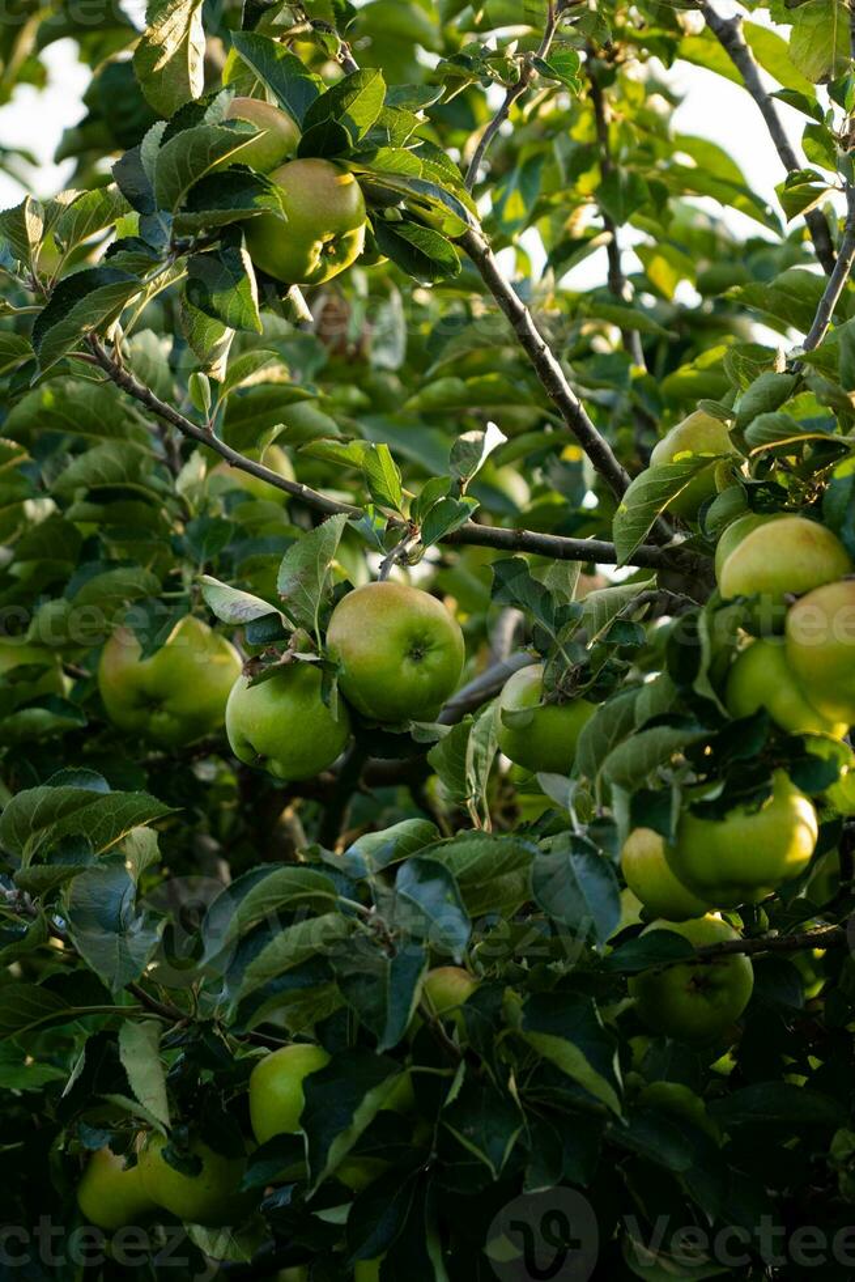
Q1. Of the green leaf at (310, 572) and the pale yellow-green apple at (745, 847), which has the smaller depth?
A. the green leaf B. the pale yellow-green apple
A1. B

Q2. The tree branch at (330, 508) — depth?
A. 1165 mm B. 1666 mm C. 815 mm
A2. A

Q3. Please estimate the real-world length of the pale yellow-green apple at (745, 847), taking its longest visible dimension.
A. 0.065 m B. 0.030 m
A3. A

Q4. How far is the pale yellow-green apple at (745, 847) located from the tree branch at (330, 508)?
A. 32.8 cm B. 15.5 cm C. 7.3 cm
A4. A

